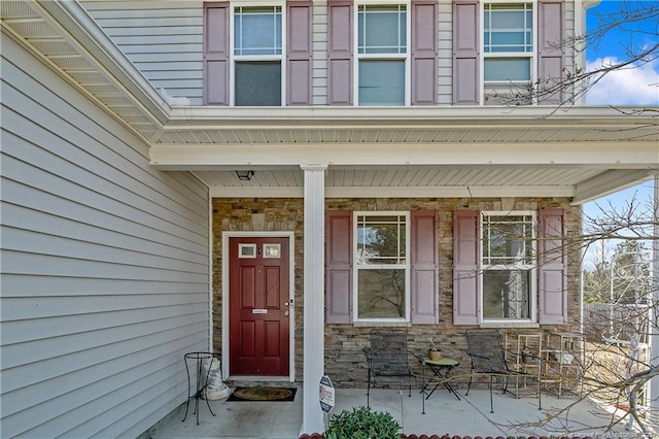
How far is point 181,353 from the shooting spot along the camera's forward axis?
15.4 feet

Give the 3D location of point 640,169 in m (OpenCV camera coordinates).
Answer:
(3.06, -0.49, 4.09)

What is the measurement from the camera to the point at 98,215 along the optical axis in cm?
307

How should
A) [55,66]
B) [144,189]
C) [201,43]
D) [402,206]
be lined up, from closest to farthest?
[55,66], [144,189], [201,43], [402,206]

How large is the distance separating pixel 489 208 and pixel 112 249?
15.6ft

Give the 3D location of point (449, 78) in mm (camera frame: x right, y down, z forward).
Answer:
(1390, -1629, 4832)

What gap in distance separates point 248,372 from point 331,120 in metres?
3.88

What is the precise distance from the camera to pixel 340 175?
17.2 feet

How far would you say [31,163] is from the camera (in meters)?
2.38

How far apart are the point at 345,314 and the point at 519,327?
2.38 meters

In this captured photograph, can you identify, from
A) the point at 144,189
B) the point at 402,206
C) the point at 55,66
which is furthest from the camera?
the point at 402,206

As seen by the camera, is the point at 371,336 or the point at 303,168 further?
the point at 371,336

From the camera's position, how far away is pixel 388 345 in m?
5.65

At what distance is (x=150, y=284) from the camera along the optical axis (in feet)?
12.8

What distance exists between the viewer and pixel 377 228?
5934 millimetres

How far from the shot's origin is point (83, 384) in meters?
2.85

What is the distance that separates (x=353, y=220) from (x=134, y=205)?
10.0 feet

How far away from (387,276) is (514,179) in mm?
2121

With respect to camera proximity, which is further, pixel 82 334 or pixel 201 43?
pixel 201 43

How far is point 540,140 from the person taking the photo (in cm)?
390

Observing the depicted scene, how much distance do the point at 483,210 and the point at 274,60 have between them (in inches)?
135

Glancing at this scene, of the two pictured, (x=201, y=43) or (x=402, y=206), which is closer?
(x=201, y=43)

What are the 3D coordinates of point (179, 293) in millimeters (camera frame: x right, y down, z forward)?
(-1670, 821, 4648)
